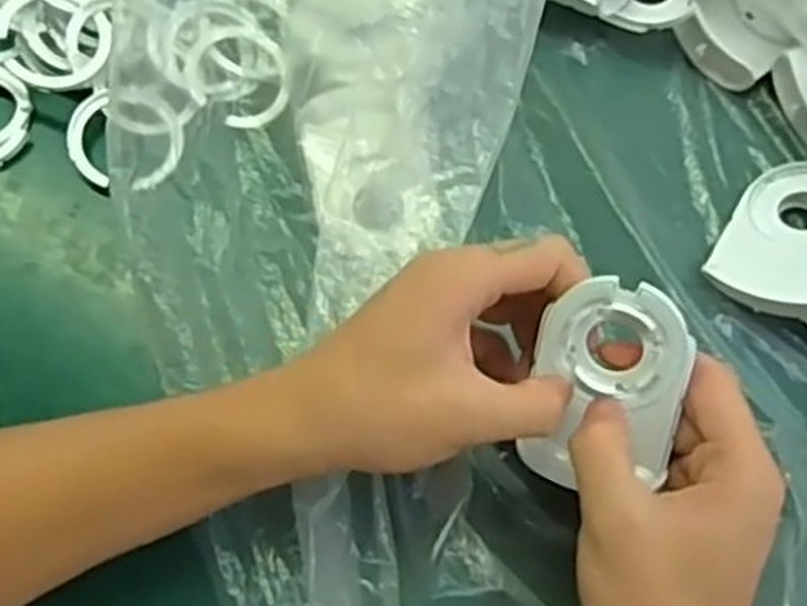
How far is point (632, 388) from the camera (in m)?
0.339
